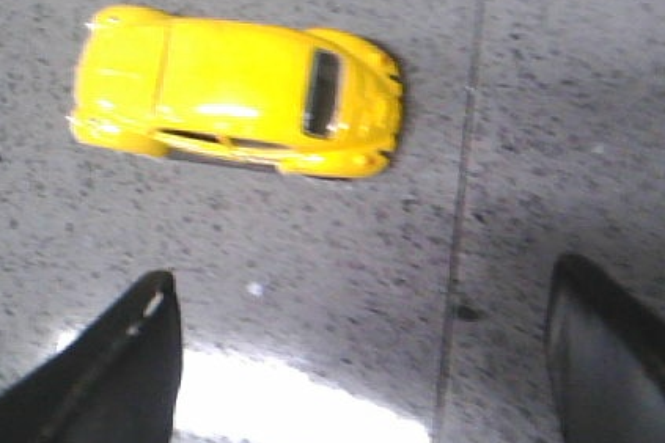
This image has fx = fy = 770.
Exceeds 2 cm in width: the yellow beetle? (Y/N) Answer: Y
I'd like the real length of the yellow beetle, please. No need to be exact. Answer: ~10 cm
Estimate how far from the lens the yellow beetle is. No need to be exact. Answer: ~22 cm
